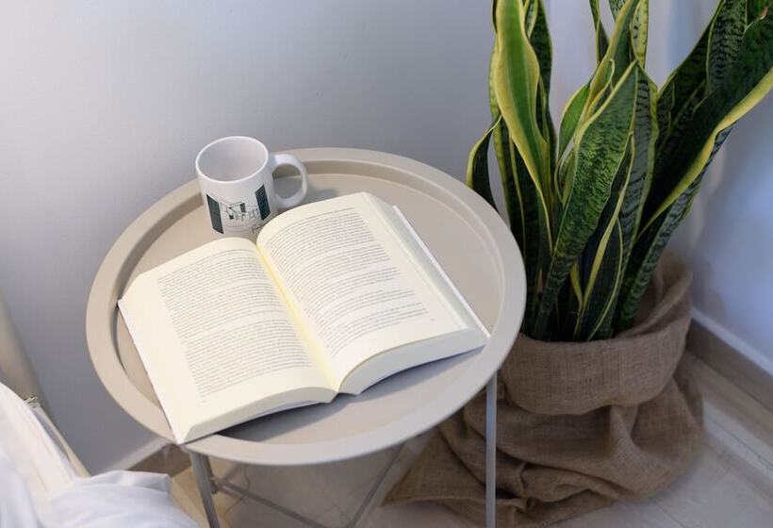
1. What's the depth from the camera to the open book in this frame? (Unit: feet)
4.5ft
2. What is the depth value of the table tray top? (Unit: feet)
4.3ft
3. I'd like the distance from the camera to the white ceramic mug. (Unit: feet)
4.6ft
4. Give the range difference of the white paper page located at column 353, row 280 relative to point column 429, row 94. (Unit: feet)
-1.4ft
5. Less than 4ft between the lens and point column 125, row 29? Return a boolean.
false
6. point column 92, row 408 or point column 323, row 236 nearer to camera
point column 323, row 236
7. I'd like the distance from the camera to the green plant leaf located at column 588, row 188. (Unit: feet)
4.7ft
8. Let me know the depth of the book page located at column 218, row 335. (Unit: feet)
4.4ft
